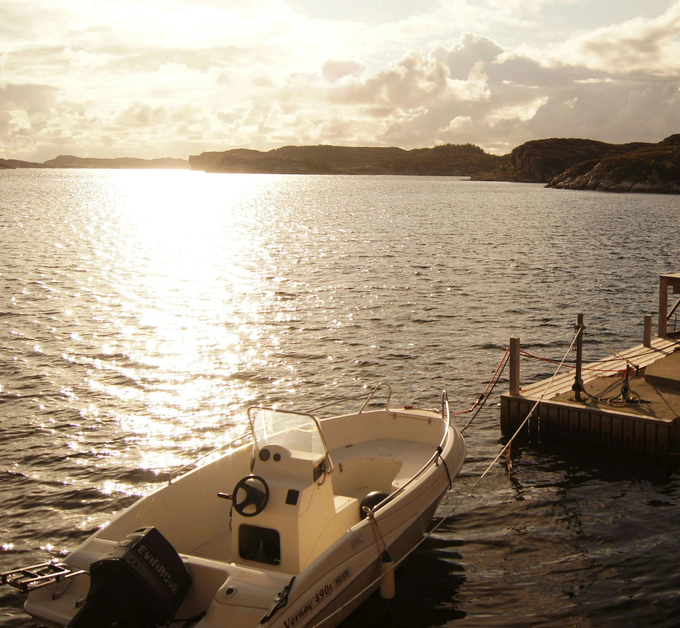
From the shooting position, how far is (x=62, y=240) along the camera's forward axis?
2131 inches

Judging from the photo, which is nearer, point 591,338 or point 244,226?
point 591,338

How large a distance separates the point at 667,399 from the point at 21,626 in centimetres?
1326

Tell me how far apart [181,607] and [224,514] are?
87.3 inches

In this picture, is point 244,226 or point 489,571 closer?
point 489,571

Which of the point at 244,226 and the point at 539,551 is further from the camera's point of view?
the point at 244,226

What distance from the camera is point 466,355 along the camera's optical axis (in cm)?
2169

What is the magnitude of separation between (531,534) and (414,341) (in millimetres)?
12507

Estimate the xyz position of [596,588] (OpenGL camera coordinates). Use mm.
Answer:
(3939, -4211, -9906)

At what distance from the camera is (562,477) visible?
13312 millimetres

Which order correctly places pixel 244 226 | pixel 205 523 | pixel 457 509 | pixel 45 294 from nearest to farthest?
pixel 205 523, pixel 457 509, pixel 45 294, pixel 244 226

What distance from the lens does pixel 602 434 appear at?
1393cm

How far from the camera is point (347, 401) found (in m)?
18.1

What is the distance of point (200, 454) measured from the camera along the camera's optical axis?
14.7 meters

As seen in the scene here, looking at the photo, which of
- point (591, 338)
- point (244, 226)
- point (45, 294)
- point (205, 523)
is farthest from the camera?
point (244, 226)

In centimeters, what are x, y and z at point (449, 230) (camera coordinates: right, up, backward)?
(1070, 817, -6328)

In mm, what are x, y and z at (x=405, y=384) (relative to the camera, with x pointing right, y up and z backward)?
(1934, -2086, -19141)

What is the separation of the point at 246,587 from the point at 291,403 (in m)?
10.2

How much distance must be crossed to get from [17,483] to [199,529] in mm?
5903

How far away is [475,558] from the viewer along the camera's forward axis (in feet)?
35.4

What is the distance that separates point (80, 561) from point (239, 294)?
1013 inches

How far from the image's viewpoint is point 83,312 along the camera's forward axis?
2833 cm

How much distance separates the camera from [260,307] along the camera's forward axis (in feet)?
99.1
